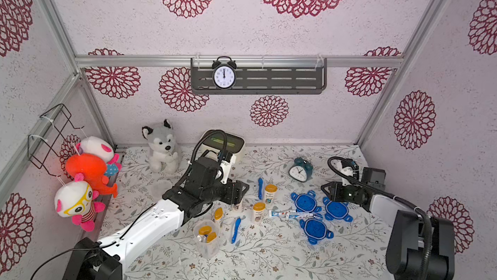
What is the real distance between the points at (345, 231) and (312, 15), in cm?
75.2
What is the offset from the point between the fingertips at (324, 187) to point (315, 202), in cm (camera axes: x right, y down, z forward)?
-1.7, 6.4, 5.6
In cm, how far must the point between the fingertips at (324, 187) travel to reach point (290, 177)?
16.8
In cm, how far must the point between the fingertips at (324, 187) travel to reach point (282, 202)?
17.2
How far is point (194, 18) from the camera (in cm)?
84.9
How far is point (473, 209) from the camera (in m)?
0.721
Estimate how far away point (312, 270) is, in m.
0.873
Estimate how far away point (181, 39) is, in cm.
90.7
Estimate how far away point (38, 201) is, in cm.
79.5
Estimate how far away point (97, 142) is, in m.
0.960
